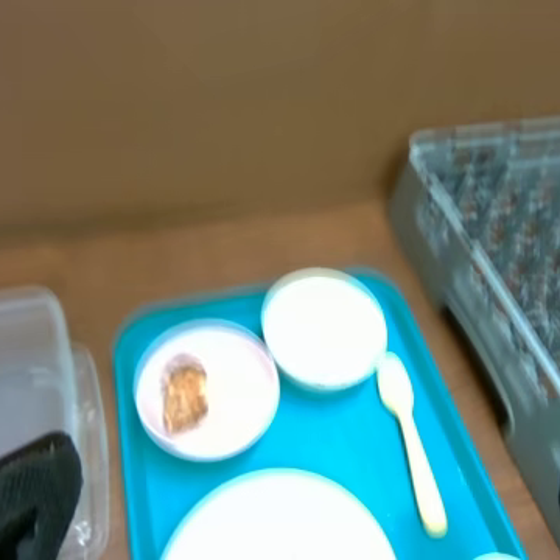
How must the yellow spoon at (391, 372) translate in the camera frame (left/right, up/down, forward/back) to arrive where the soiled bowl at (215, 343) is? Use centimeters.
Left by 16.7 centimeters, then up by 3.4 centimeters, then back by 3.4 centimeters.
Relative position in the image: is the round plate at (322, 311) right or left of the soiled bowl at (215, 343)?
Right.
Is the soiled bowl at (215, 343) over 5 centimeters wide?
Yes.
